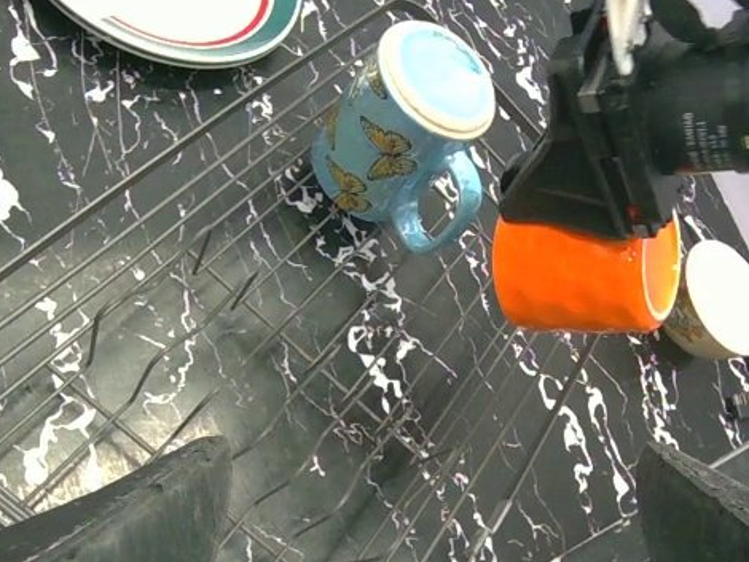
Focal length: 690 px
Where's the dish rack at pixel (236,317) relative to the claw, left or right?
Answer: left
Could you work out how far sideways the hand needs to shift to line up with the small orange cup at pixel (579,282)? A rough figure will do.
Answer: right: 3 in
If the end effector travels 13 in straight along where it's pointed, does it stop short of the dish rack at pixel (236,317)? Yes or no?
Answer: no
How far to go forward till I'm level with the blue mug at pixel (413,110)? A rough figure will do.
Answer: 12 in
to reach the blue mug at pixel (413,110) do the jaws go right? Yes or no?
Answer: no
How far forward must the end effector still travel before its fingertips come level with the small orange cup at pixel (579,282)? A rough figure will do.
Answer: 8 in
